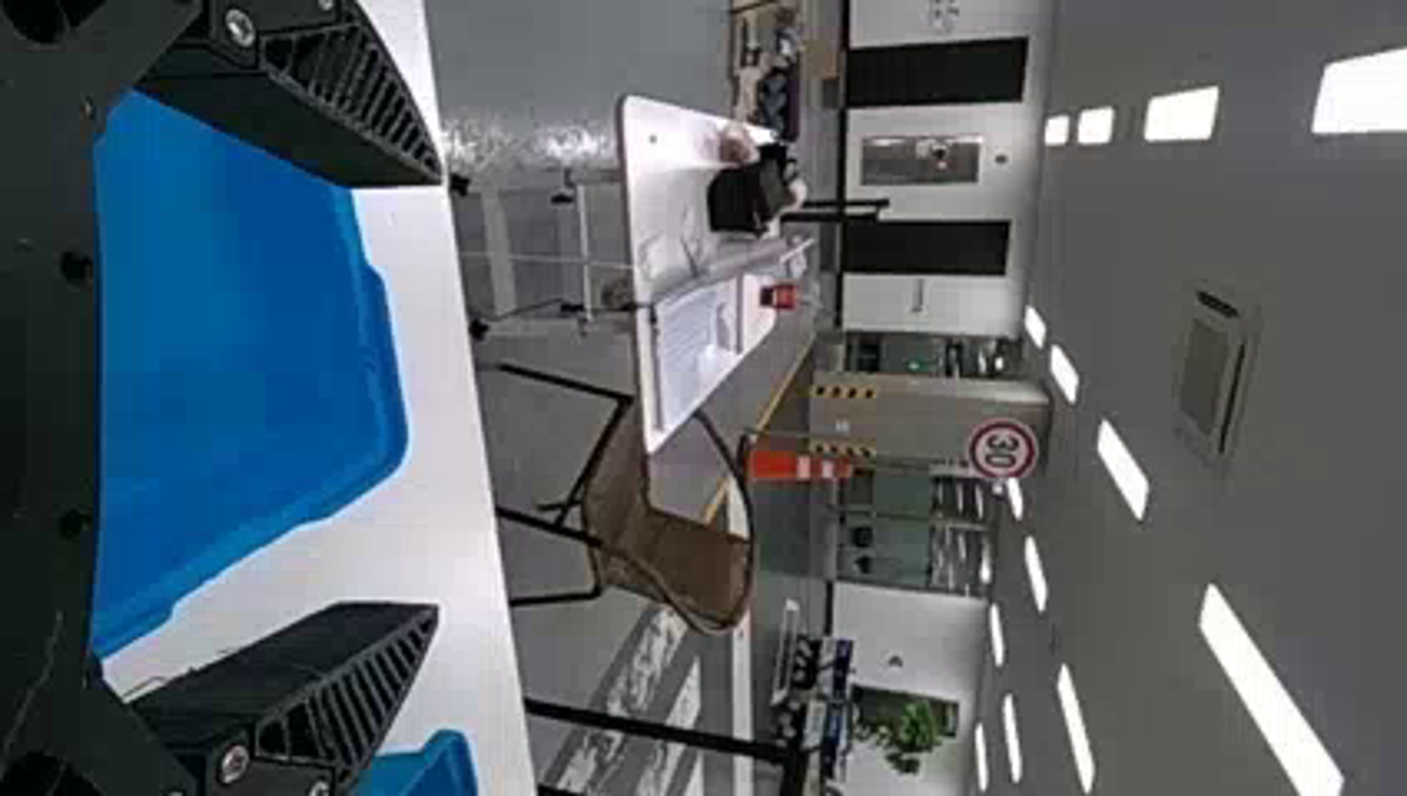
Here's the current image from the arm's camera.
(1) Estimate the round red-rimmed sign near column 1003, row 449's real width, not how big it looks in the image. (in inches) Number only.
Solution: 16.8
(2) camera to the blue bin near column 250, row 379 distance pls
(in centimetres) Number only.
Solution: 41.8
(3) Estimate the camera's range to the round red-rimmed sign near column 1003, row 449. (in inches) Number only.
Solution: 189.9
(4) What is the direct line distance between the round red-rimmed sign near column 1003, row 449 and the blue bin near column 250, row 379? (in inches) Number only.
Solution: 195.9
